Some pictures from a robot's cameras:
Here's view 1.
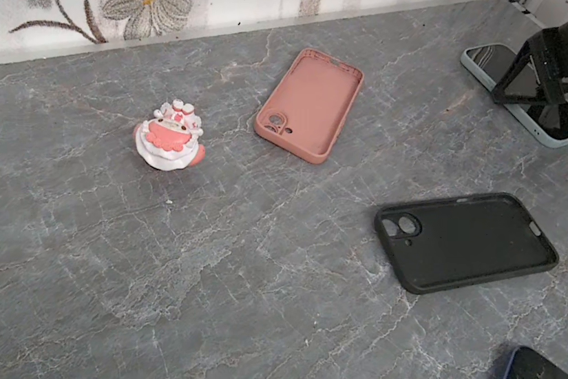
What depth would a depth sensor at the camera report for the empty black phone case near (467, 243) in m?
It's about 0.388 metres away.

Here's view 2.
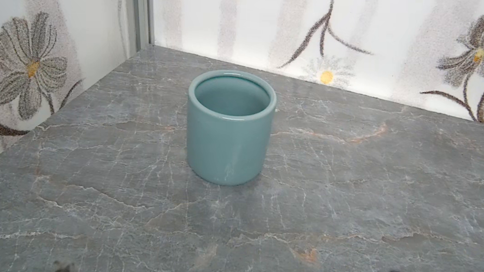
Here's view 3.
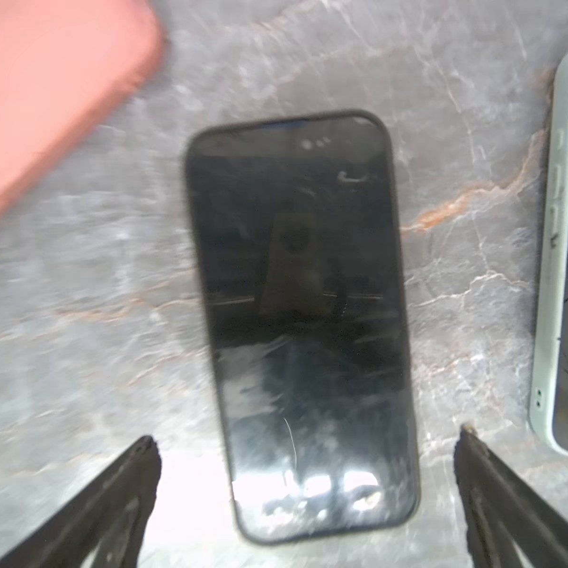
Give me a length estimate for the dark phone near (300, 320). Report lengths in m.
It's 0.150 metres long.

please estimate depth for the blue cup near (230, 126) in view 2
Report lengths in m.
Roughly 0.236 metres.

